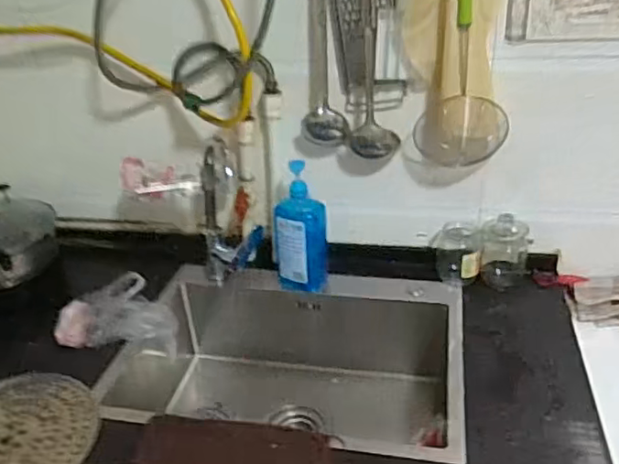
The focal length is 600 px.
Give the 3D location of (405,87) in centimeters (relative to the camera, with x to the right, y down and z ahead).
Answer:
(17.5, -26.4, 109.6)

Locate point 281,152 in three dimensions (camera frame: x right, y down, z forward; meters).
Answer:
(-0.056, -0.159, 1.200)

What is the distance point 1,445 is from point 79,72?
73.3 cm

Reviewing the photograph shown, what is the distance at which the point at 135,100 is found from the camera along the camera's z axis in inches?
48.02

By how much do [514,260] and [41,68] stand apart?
3.394ft

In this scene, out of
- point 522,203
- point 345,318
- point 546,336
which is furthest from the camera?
point 345,318

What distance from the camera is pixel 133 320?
1061 millimetres

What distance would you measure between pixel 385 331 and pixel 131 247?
2.038 ft

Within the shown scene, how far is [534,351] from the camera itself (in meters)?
1.034

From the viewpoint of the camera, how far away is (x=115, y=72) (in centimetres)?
109.7

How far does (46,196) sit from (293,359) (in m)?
0.678

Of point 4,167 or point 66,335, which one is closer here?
point 66,335

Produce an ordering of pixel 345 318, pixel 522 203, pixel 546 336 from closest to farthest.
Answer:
pixel 546 336 → pixel 522 203 → pixel 345 318

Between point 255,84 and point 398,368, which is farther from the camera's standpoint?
point 398,368

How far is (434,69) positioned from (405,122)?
0.410 ft

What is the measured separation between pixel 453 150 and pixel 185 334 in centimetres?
69.3

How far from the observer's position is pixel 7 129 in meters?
1.296

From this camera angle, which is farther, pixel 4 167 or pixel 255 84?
pixel 4 167

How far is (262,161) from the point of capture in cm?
123.0

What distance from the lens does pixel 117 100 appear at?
1.227m

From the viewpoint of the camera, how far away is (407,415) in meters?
1.278

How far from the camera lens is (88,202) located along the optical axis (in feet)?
4.528

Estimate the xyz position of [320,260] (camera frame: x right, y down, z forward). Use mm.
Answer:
(23, 58, 1232)
